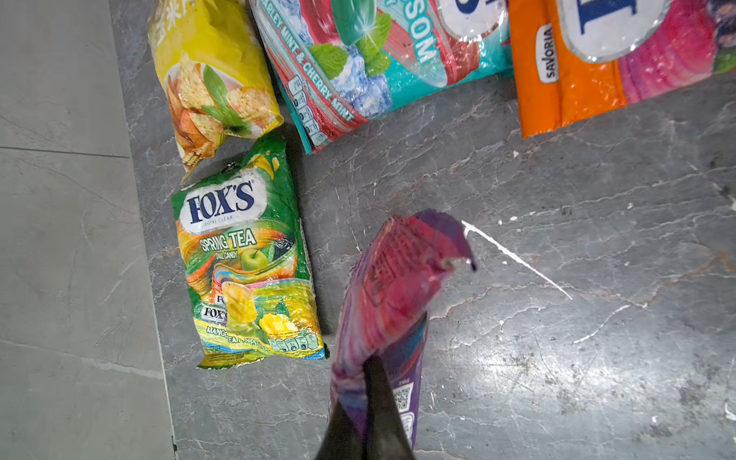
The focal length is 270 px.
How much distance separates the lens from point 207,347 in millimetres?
250

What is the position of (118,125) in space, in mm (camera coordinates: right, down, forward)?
(-332, -130, 358)

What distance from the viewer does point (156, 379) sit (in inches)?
15.22

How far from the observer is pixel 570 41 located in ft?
0.373

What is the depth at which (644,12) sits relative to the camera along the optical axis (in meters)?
0.104

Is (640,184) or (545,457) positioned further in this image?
(545,457)

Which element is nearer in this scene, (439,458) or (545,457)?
(545,457)

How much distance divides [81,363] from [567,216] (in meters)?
0.499

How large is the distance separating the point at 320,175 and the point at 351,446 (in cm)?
17.4

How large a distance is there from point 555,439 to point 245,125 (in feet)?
0.897

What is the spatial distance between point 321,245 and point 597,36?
7.46 inches

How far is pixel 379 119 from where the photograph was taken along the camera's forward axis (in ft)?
0.610

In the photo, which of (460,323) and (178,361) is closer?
(460,323)

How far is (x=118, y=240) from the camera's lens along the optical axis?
0.358 meters

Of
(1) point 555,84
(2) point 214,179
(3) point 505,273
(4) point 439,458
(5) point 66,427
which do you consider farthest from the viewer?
(5) point 66,427

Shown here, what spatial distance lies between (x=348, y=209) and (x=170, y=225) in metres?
0.218

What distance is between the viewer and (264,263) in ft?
0.664

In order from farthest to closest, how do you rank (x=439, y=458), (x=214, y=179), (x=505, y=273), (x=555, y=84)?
(x=214, y=179) → (x=439, y=458) → (x=505, y=273) → (x=555, y=84)

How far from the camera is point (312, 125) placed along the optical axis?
180mm

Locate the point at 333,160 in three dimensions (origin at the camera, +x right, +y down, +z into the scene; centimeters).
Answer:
(-2.6, -4.9, 20.4)

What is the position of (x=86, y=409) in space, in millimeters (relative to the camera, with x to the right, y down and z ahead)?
(-328, 196, 323)

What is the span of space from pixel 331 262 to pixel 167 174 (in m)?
0.210

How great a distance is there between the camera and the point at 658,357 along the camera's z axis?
0.143 metres
